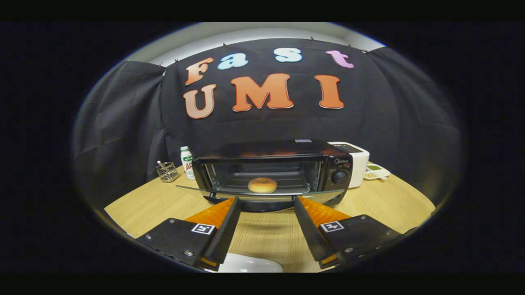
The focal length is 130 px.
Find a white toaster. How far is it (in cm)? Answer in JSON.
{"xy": [355, 164], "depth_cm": 35.6}
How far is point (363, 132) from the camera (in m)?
0.714
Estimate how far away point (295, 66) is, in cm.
65.6
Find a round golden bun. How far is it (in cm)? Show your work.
Location: (262, 185)
Edges: (247, 185), (277, 185)
Size in the image = 277 − 247 = 30 px
Real size ≈ 7.7 cm
Depth = focal length × real size ÷ size in the image = 130 × 7.7 ÷ 30 = 33.4 cm
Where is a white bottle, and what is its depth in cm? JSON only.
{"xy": [187, 163], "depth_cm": 57.5}
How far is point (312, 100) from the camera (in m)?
0.714
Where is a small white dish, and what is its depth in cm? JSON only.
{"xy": [376, 172], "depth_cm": 45.8}
